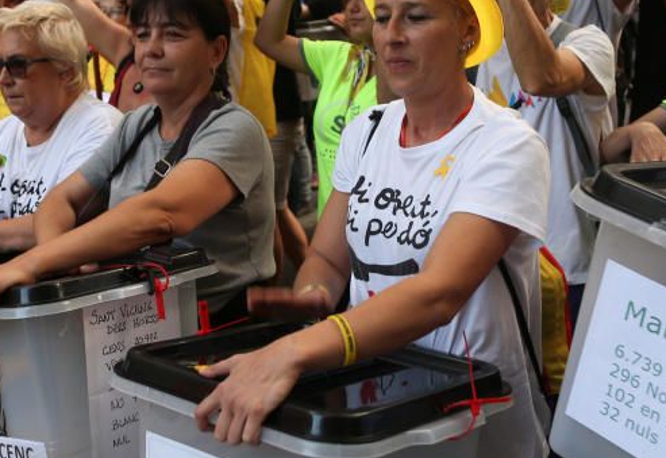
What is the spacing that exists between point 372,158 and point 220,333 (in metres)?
0.53

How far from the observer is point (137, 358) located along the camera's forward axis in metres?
1.97

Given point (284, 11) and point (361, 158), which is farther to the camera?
point (284, 11)

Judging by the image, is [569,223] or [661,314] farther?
[569,223]

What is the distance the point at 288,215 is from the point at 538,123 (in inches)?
65.8

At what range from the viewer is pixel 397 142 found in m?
2.32

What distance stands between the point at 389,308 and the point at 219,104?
3.53ft

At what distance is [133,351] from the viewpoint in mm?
2009

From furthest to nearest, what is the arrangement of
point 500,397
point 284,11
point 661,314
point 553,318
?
1. point 284,11
2. point 553,318
3. point 500,397
4. point 661,314

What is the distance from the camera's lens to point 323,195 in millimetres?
3383

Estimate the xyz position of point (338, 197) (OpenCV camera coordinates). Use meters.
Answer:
(0.01, -0.07, 2.45)

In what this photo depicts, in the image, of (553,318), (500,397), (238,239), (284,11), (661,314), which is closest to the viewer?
(661,314)

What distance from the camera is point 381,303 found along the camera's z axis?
6.41ft

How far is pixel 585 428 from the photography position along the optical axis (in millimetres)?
1673

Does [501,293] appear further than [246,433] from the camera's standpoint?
Yes

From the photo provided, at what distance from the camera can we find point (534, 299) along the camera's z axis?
229 cm

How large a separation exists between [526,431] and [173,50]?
1.35 m

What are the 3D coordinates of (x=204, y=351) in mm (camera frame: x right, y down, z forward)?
(-253, 241, 2061)

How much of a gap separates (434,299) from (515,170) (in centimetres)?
32

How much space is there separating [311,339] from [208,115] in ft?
3.53

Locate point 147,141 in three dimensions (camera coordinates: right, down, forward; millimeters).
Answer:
(-512, -243, 2849)

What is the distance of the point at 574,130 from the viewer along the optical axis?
310 centimetres

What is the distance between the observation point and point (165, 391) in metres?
1.90
